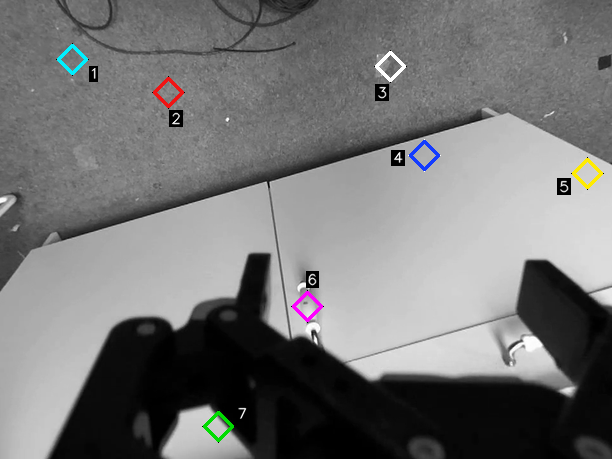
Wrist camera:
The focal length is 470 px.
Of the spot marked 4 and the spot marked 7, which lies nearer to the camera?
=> The spot marked 7
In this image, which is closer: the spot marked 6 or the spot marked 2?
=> The spot marked 6
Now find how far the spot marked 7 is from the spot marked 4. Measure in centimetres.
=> Roughly 74.8 cm
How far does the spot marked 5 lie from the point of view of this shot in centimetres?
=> Roughly 83.8 cm
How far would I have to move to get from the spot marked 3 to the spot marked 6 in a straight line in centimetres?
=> Roughly 75.7 cm
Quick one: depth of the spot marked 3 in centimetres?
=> Roughly 118.0 cm
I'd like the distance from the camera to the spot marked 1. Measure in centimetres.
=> Roughly 108.4 cm
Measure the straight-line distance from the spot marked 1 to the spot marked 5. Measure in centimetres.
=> Roughly 111.3 cm
